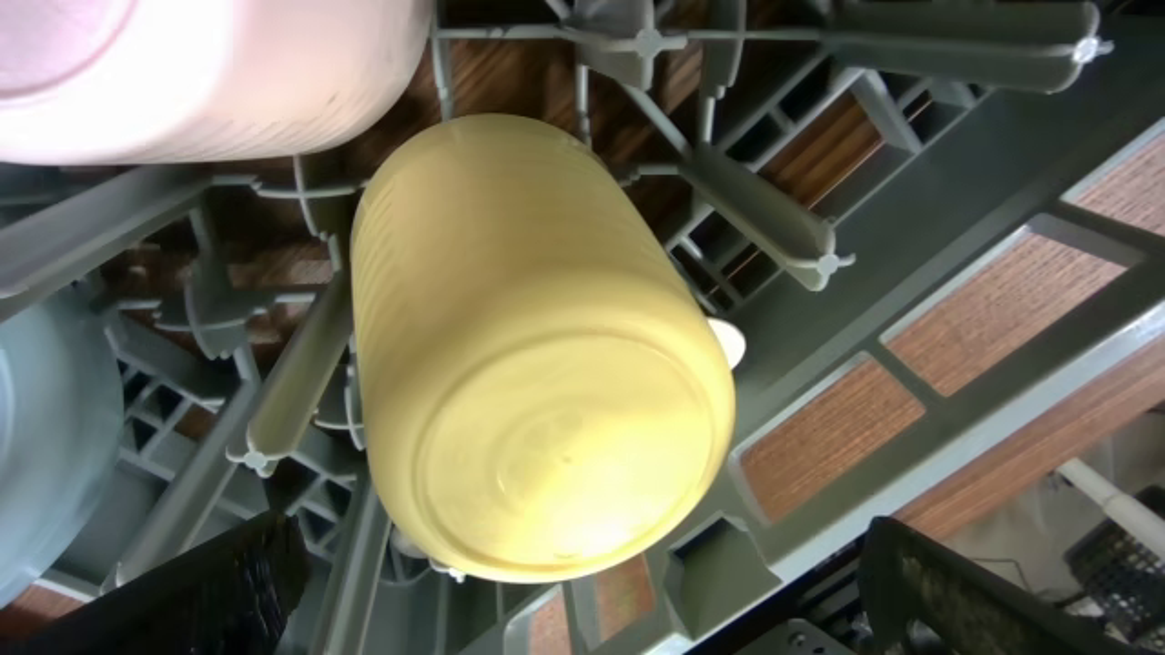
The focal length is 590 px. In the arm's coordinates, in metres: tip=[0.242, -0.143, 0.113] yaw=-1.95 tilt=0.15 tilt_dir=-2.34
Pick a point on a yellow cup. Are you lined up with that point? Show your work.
Yellow cup: pixel (548, 392)
Spot straight below the gripper: (574, 538)
Gap right in the picture ≈ -0.003 m
Gap up in the picture ≈ 0.027 m
Picture right, in the arm's axes = (cos(yaw), sin(yaw)) = (cos(-1.95), sin(-1.95)) = (-0.370, -0.929)
Picture up, in the arm's axes = (-sin(yaw), cos(yaw)) = (0.929, -0.370)
Move = gap right * picture right + gap up * picture up = -0.003 * (-0.370, -0.929) + 0.027 * (0.929, -0.370) = (0.026, -0.007) m
New position = tip + move = (0.242, -0.143) + (0.026, -0.007) = (0.268, -0.150) m
Length of the move = sqrt(0.026^2 + (-0.007)^2) = 0.027 m
Lined up (within 0.02 m)? 0.027 >= 0.02, so no
